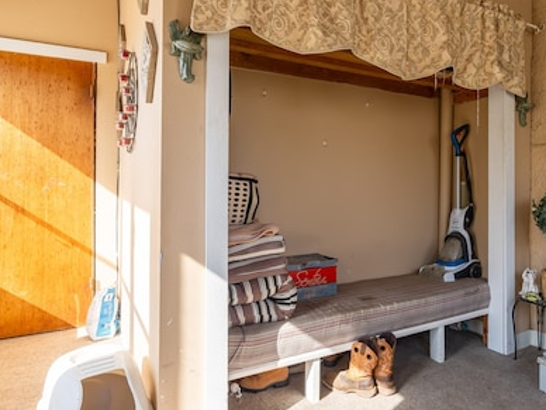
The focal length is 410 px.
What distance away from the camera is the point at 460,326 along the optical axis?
122 inches

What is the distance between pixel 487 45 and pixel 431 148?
111 cm

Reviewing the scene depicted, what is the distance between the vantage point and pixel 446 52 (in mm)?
2198

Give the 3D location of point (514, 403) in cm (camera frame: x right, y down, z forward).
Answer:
(127, 104, 204)

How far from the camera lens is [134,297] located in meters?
2.53

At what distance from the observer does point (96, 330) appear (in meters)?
3.27

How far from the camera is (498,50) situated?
2413 millimetres

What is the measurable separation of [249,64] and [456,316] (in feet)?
7.05

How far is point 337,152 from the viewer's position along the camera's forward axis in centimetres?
304

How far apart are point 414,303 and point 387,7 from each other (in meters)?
1.72

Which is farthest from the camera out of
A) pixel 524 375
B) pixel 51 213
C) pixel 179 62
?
pixel 51 213

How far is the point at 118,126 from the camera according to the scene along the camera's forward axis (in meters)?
3.15

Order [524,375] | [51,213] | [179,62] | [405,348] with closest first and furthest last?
[179,62]
[524,375]
[405,348]
[51,213]

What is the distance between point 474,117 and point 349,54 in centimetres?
136

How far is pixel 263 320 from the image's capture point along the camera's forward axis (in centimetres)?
211

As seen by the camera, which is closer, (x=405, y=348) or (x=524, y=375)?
(x=524, y=375)

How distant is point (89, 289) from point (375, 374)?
2.35 metres

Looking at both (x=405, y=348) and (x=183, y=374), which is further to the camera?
(x=405, y=348)

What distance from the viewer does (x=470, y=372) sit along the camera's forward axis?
2.40m

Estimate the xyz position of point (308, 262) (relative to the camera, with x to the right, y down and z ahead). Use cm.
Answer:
(24, 36, 258)

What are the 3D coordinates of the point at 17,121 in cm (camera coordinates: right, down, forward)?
(-185, -63, 330)

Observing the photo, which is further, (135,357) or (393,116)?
(393,116)

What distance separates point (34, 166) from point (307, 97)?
211 centimetres
